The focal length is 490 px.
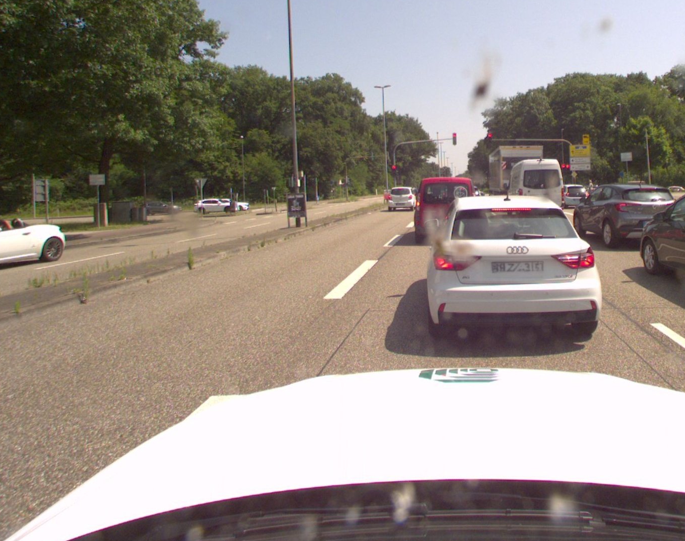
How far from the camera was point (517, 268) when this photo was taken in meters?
4.33

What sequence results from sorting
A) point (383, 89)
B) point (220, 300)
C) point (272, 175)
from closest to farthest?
point (220, 300), point (383, 89), point (272, 175)

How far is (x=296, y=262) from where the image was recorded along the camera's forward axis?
10.6m

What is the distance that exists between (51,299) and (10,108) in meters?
17.1

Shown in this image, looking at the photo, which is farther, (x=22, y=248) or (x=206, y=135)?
(x=206, y=135)

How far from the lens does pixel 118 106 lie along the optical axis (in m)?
25.2

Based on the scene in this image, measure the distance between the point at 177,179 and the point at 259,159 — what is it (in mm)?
11638

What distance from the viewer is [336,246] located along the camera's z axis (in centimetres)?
1318

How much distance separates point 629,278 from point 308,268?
227 inches

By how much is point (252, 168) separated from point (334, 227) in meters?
61.5

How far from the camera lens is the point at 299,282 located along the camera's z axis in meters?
8.49

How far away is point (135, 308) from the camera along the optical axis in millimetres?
7285

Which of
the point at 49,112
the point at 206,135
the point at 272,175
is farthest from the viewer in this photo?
the point at 272,175

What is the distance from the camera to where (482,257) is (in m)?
4.45

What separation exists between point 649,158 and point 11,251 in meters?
40.6

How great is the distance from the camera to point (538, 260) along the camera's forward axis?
14.2 feet

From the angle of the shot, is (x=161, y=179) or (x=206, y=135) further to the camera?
(x=161, y=179)

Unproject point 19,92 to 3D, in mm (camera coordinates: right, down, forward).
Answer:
(-11099, -6391, 19438)

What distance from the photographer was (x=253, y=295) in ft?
25.1

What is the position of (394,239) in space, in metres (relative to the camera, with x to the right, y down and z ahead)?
(1.60, -0.91, 14.42)

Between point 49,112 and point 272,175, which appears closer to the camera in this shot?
point 49,112

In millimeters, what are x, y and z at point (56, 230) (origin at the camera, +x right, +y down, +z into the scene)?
(-7676, -1268, 15756)

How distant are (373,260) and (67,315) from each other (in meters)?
5.13
